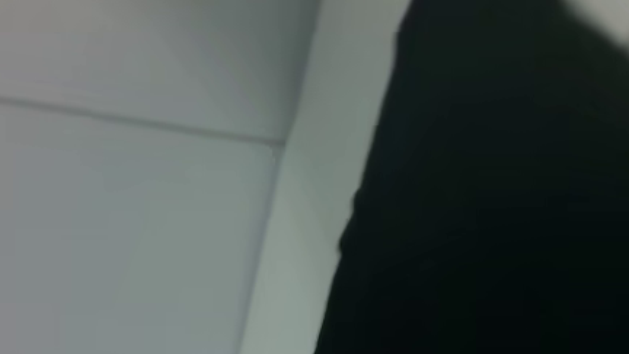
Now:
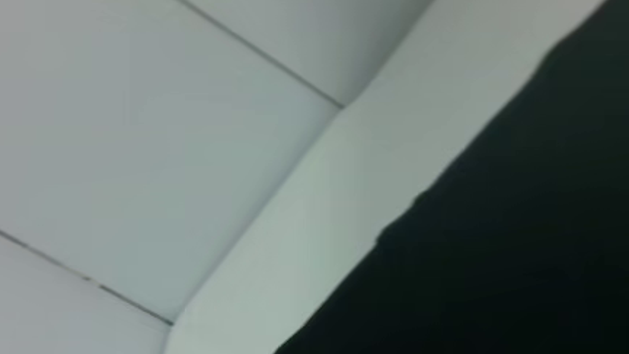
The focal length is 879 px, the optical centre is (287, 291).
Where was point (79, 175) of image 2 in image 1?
[92, 299]
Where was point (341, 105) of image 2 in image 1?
[282, 142]
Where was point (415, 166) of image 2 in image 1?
[348, 173]
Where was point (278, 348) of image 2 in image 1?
out of view
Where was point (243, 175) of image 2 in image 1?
[229, 237]
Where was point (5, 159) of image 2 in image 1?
[26, 313]
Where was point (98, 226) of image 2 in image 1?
[128, 335]
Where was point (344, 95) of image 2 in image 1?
[281, 133]
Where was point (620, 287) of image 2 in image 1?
[498, 216]
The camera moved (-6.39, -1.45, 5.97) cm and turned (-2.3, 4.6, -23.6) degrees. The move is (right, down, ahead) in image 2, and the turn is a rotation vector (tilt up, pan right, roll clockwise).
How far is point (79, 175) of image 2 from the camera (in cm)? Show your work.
Match in image 1: (92, 299)
Lens distortion: small
Corrected for the turn = (92, 299) rotated by (2.3, -4.6, 23.6) degrees = (39, 169)
Parallax in x = 39 - 79 = -40 px
Pixels from centre = 39 - 287 = -248 px
Depth = (focal length * move right - pixels from centre * move ahead) / parallax = (879 * (-6.39) - (-248) * 5.97) / (-40) = (-5616.81 - (-1480.56)) / (-40) = -4136.25 / (-40) = 103.4 cm
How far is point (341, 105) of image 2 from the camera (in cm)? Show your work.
Match in image 1: (282, 142)
Lens distortion: small
Corrected for the turn = (282, 142) rotated by (2.3, -4.6, 23.6) degrees = (281, 102)
Parallax in x = 281 - 341 = -60 px
Pixels from centre = 281 - 287 = -6 px
Depth = (focal length * move right - pixels from centre * move ahead) / parallax = (879 * (-6.39) - (-6) * 5.97) / (-60) = (-5616.81 - (-35.82)) / (-60) = -5580.99 / (-60) = 93.0 cm
